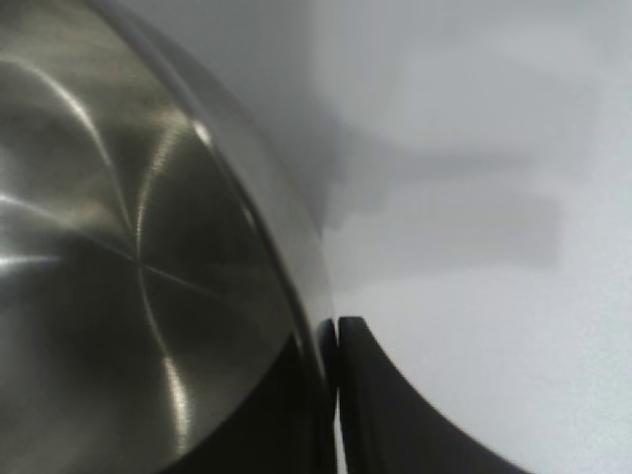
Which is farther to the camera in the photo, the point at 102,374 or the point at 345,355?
the point at 102,374

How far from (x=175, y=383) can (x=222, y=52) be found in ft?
0.38

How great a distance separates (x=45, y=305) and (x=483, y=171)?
6.02 inches

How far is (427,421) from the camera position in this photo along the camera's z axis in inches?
2.98

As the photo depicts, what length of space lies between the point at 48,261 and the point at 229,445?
0.13 metres

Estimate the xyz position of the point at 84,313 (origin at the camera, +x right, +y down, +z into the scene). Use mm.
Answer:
(-78, 29, 169)

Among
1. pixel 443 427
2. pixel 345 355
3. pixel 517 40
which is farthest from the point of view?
pixel 517 40

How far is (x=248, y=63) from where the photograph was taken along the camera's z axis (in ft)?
0.61

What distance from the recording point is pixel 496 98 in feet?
0.55

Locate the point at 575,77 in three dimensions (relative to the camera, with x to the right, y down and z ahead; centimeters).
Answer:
(8.0, -4.7, 16.0)

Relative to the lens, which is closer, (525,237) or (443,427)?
(443,427)

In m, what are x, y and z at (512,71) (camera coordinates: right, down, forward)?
(0.062, -0.050, 0.164)

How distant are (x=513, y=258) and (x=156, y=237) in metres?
0.12

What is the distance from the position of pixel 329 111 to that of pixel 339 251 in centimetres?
5.1

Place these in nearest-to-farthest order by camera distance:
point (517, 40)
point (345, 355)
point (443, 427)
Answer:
point (443, 427) < point (345, 355) < point (517, 40)

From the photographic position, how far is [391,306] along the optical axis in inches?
7.27

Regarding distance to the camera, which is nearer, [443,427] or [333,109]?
[443,427]

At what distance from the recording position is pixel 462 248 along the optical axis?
0.576 ft

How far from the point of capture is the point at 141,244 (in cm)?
16.6

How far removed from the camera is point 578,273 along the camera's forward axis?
0.17 m

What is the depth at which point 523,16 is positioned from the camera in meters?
0.16

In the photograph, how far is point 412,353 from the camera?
18.5 centimetres
